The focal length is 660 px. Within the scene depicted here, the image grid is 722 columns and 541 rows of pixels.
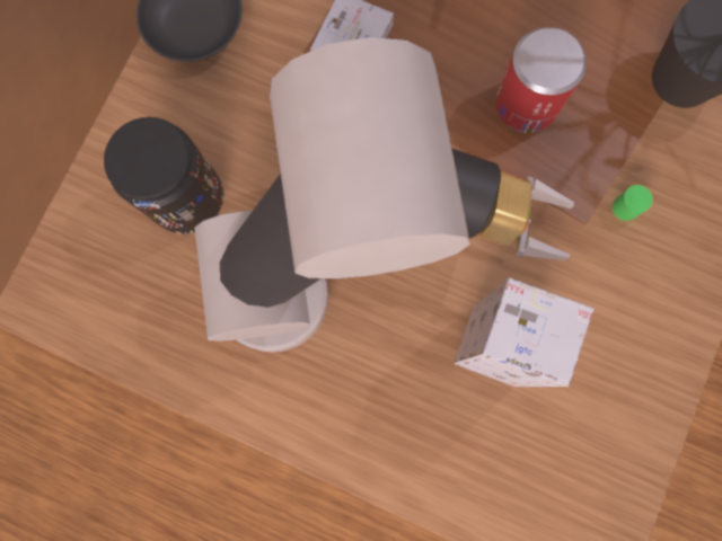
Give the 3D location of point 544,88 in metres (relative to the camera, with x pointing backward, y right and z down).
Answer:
(-0.659, 0.183, -0.182)

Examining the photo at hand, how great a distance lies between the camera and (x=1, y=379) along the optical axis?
54.04 inches

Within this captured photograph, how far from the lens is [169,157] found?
0.629 metres

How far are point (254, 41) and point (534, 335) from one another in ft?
1.658

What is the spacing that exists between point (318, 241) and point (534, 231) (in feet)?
1.590

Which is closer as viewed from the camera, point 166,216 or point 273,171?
point 166,216

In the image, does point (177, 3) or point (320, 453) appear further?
point (177, 3)

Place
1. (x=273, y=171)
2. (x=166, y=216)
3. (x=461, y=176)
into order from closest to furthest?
(x=461, y=176), (x=166, y=216), (x=273, y=171)

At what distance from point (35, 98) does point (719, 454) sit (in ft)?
4.475

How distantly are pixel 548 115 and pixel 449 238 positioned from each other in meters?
0.449

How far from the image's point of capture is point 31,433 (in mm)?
1352

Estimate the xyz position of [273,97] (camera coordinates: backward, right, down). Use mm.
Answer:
(-352, -47, -93)

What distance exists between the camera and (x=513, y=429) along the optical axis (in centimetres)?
71.1

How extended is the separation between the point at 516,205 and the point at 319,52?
1.060ft

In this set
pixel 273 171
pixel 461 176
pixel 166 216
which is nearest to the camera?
pixel 461 176

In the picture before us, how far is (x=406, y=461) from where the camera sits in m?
0.708

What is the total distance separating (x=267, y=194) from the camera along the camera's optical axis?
0.430 m

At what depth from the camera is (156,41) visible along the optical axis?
30.87 inches

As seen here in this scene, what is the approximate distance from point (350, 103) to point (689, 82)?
53.2 centimetres

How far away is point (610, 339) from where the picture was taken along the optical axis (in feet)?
2.378

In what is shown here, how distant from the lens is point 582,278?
0.737 meters

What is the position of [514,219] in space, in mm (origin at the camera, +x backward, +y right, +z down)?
(-595, 139, -46)
